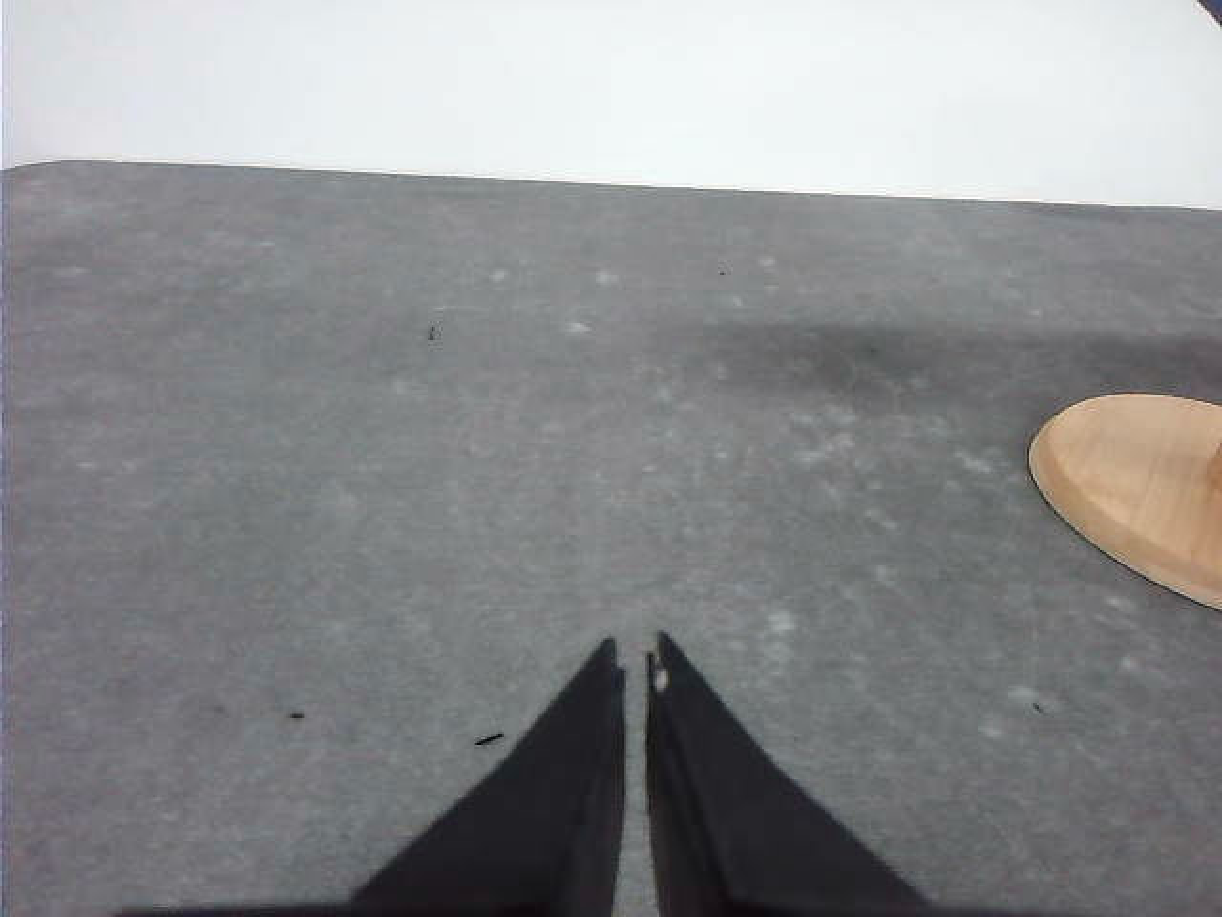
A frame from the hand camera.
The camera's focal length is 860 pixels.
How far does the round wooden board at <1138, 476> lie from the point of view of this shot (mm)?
359 millimeters
